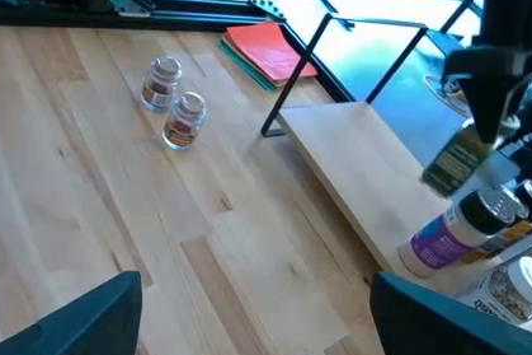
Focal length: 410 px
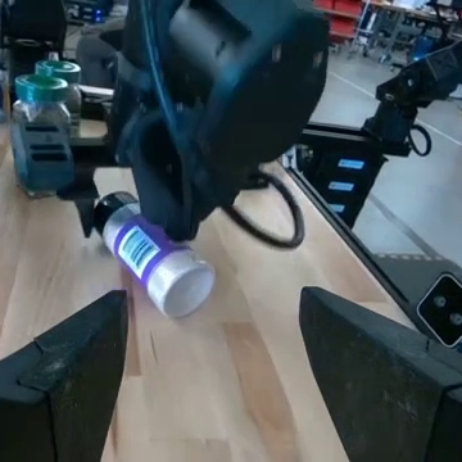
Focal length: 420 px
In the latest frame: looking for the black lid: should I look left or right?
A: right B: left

B

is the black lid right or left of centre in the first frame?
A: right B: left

A

